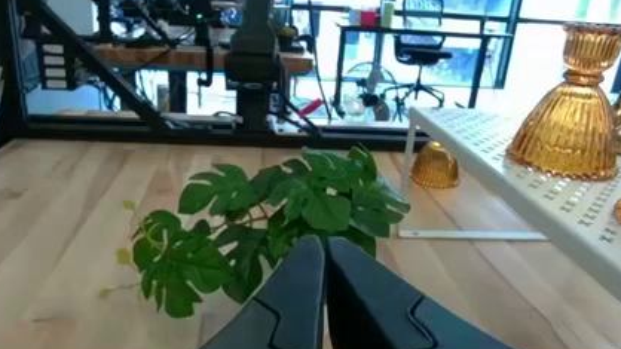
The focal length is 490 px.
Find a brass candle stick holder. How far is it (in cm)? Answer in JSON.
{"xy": [562, 144], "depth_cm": 30.0}
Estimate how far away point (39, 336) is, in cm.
33.6
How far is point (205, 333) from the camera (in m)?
0.350
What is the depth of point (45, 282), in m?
0.393
